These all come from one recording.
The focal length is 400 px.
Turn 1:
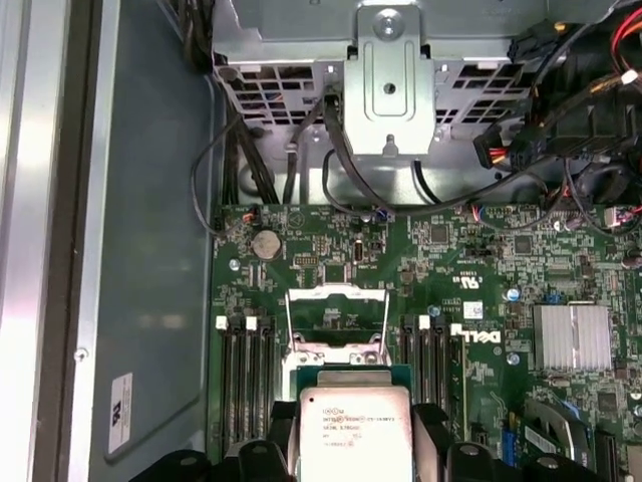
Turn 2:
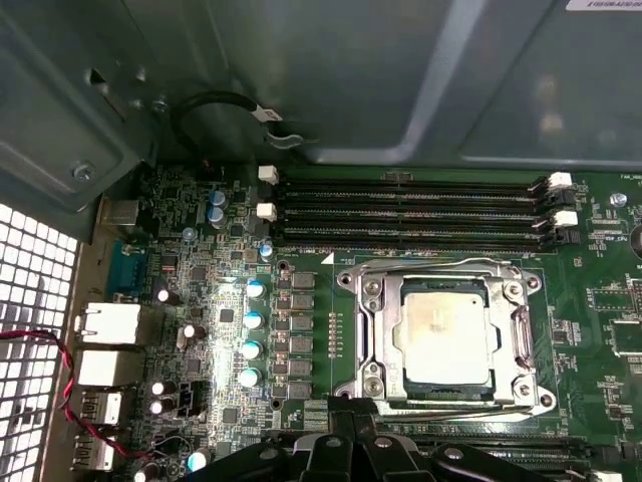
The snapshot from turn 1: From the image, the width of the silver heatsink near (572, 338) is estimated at 0.047 metres.
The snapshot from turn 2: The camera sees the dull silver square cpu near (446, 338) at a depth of 0.186 metres.
